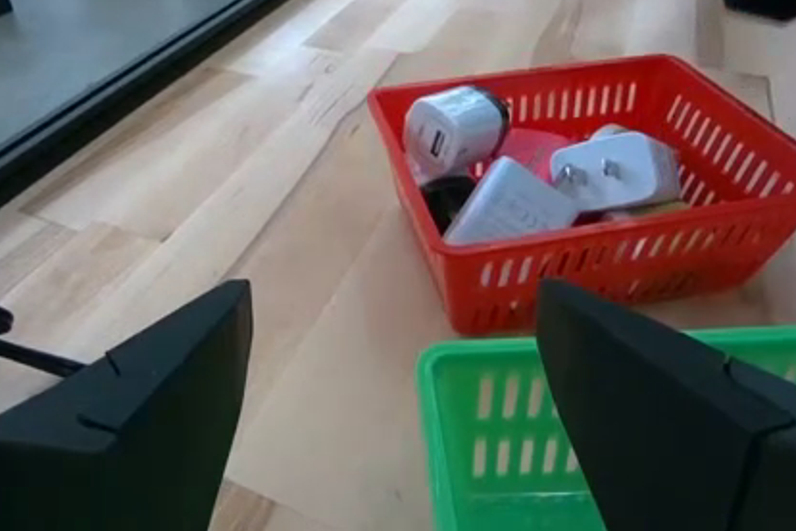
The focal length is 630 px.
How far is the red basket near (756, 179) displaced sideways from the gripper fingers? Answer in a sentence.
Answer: Laterally, the red basket near (756, 179) lies away from the gripper tips by 158 millimeters right.
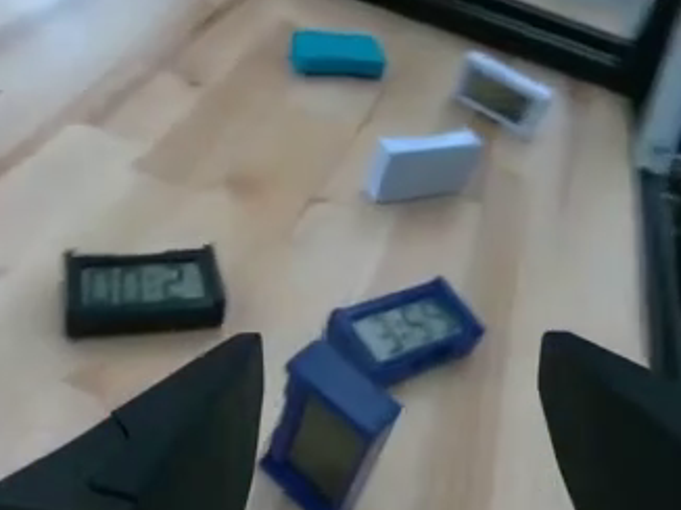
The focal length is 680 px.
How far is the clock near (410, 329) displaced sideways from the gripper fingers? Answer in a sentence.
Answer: Laterally, the clock near (410, 329) lies away from the gripper tips by 17 millimeters right.
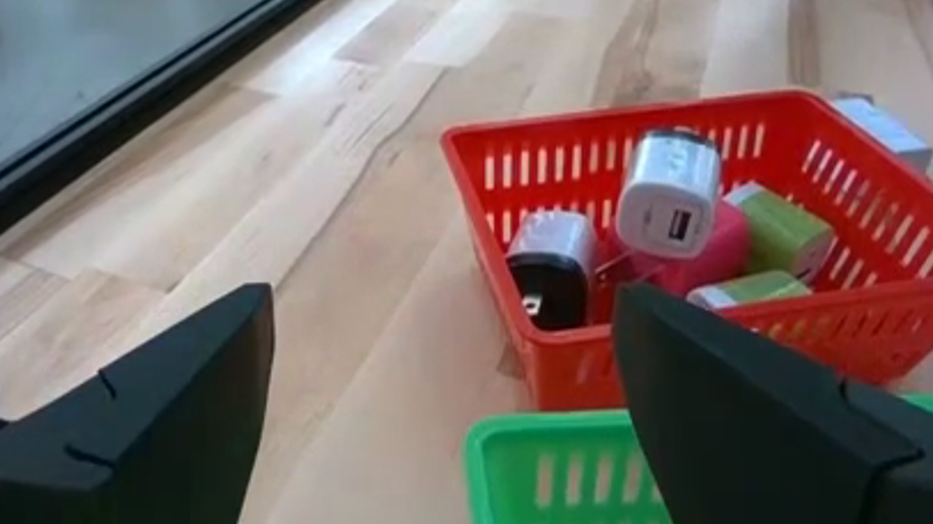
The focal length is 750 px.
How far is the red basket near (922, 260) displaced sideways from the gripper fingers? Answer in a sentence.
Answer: Laterally, the red basket near (922, 260) lies away from the gripper tips by 163 millimeters right.
